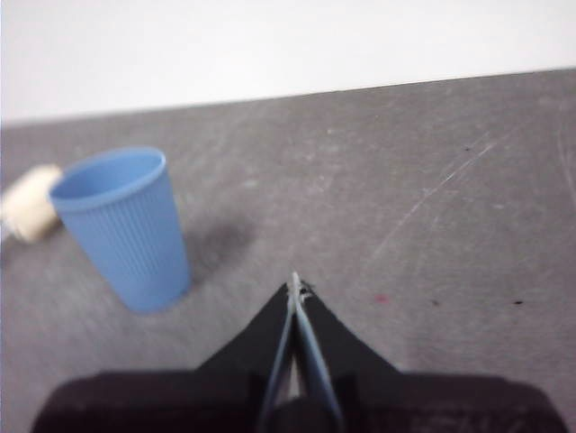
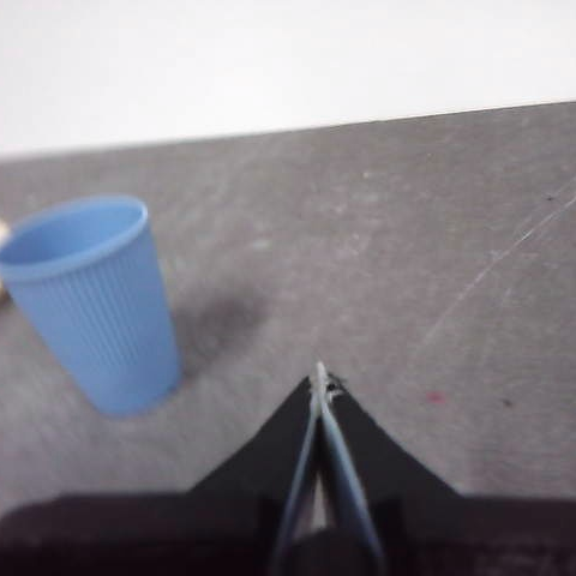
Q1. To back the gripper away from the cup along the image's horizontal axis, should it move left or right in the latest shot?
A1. Right

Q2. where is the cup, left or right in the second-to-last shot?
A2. Left

